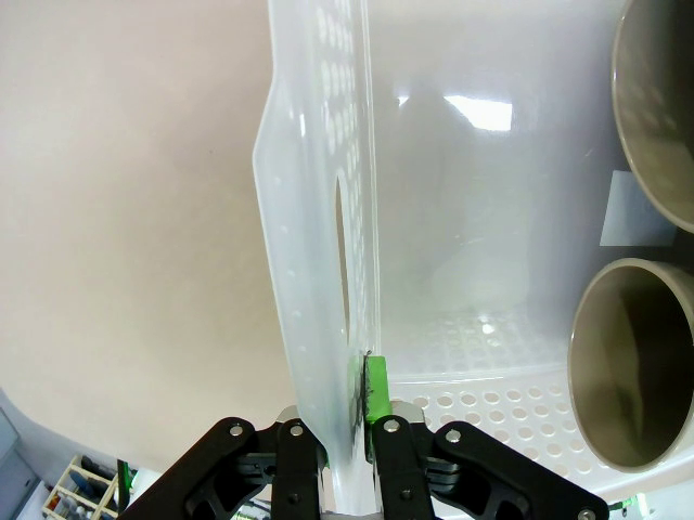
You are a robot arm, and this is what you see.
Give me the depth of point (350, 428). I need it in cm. about 10.7 centimeters
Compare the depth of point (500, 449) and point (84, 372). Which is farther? point (84, 372)
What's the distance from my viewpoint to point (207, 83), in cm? about 15.2 centimeters
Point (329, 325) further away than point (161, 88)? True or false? false
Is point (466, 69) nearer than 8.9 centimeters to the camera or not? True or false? false
